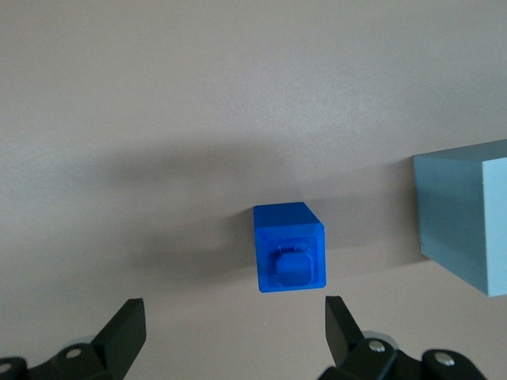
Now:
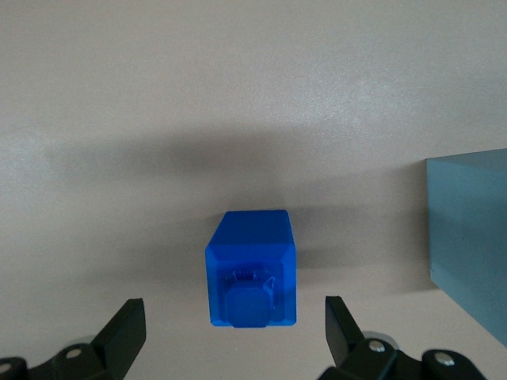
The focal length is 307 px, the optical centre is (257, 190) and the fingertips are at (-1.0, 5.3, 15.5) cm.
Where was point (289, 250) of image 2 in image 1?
[319, 228]
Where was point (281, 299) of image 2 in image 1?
[316, 266]
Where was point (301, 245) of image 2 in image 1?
[325, 225]
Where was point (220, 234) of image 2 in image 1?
[262, 220]
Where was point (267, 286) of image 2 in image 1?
[308, 253]
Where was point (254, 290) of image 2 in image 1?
[299, 257]
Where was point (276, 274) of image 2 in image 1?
[311, 246]
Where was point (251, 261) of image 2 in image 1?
[292, 237]
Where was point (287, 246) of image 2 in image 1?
[317, 225]
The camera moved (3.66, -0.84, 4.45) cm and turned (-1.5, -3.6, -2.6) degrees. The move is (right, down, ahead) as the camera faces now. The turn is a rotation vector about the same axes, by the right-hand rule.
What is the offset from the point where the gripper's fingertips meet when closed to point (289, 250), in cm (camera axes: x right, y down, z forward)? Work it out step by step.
Same point in image 1: (319, 228)
Lens distortion: small
Without the rotation = (319, 228) rotated by (1.5, 3.6, 2.6) degrees = (337, 224)
Disparity in x = 337 - 289 = 48 px
Pixels from centre = 337 - 257 = 80 px
Depth = (focal length * move right - pixels from centre * move ahead) / disparity = (307 * 3.66 - 80 * 4.45) / 48 = (1123.62 - 356) / 48 = 767.62 / 48 = 16.0 cm
Right of the camera = (x - centre x) * depth / focal length = (289 - 257) * 16.0 / 307 = 1.7 cm
Down from the camera = (y - centre y) * depth / focal length = (250 - 190) * 16.0 / 307 = 3.1 cm
From the fingertips = (right, down, depth) - fingertips = (1.7, 3.1, 16.0) - (-1.0, 5.3, 15.5) = (2.7, -2.2, 0.5) cm
Between the fingers? no
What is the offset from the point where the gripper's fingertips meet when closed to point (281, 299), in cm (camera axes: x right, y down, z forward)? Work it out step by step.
Same point in image 1: (316, 266)
Lens distortion: small
Without the rotation = (316, 266) rotated by (1.5, 3.6, 2.6) degrees = (332, 262)
Disparity in x = 332 - 281 = 51 px
Pixels from centre = 332 - 257 = 75 px
Depth = (focal length * move right - pixels from centre * move ahead) / disparity = (307 * 3.66 - 75 * 4.45) / 51 = (1123.62 - 333.75) / 51 = 789.87 / 51 = 15.5 cm
Right of the camera = (x - centre x) * depth / focal length = (281 - 257) * 15.5 / 307 = 1.2 cm
Down from the camera = (y - centre y) * depth / focal length = (299 - 190) * 15.5 / 307 = 5.5 cm
From the fingertips = (right, down, depth) - fingertips = (1.2, 5.5, 15.5) - (-1.0, 5.3, 15.5) = (2.2, 0.2, 0.0) cm
Between the fingers? maybe
